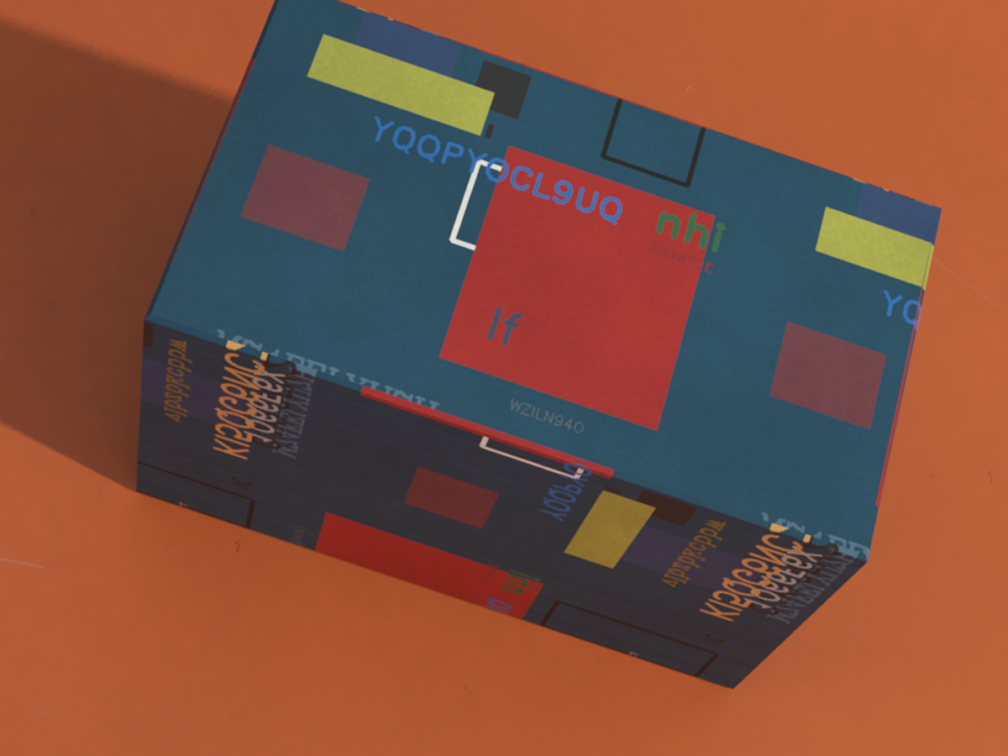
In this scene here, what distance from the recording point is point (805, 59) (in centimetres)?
44.7

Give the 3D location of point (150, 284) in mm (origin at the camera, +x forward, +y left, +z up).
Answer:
(397, 69, 18)

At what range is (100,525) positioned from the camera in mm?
375

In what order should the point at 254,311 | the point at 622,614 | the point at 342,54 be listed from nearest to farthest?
the point at 254,311 → the point at 342,54 → the point at 622,614

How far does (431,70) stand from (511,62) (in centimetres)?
1.4

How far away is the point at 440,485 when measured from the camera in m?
0.34

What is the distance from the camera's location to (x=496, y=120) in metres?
0.34

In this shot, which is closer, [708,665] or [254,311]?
[254,311]

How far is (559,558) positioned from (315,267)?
0.228ft

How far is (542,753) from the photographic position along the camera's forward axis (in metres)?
0.37

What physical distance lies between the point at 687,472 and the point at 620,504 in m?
0.01

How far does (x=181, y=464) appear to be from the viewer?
0.36 metres

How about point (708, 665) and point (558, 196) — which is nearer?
point (558, 196)

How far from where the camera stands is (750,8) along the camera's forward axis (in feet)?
1.48

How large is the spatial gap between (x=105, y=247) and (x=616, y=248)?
0.12 metres

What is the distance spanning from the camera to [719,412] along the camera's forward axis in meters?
0.32

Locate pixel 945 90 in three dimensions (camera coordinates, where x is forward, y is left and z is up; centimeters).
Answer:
(45.0, -9.8, 6.4)

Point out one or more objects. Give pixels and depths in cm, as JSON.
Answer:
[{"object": "box", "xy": [531, 343], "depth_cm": 32.0}]
